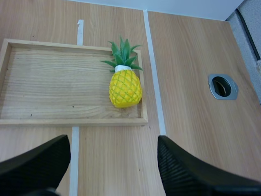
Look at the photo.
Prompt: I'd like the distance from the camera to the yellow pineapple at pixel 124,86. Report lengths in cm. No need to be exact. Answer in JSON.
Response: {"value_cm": 26}

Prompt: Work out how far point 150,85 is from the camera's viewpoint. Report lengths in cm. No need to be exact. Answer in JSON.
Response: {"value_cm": 34}

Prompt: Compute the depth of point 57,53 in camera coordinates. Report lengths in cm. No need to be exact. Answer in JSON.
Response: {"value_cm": 31}

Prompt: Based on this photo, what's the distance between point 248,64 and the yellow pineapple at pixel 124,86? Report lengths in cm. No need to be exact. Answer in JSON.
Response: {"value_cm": 38}

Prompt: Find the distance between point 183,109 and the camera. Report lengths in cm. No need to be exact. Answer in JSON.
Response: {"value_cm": 34}

